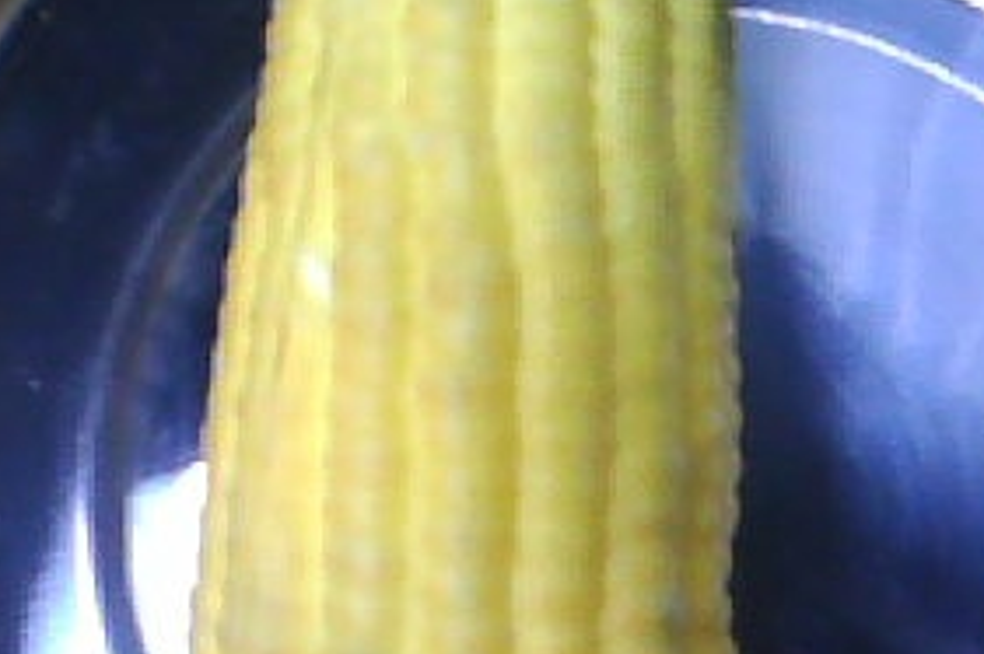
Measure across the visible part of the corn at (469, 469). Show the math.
Real size: about 4.0 cm
Edges: (210, 464), (732, 475)
Apparent size = sqrt((732 - 210)^2 + (475 - 464)^2) = 522 px
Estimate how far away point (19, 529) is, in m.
0.176
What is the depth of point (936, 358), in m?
0.169
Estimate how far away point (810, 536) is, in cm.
16.8
